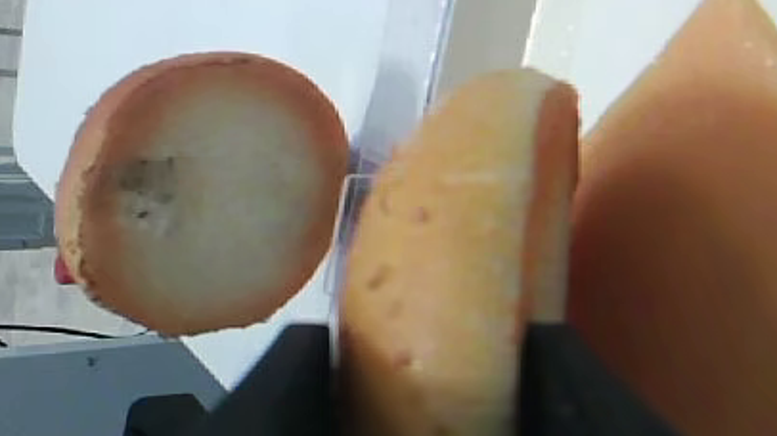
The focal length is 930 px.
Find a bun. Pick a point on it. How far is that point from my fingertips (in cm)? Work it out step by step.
Where the fingertips would meet: pixel (425, 383), depth: about 12.2 cm
Bun: pixel (199, 188), depth: about 29.2 cm
Ahead = object depth - fingertip depth = 29.2 - 12.2 = 17.0 cm
Right of the fingertips: about -7.1 cm
Down from the fingertips: about -2.6 cm
Total distance = sqrt(ahead^2 + right^2 + down^2) = sqrt(17.0^2 + (-7.1)^2 + (-2.6)^2) = 18.6 cm
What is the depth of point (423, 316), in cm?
10.5
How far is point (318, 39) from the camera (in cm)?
36.5
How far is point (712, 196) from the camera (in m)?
0.156
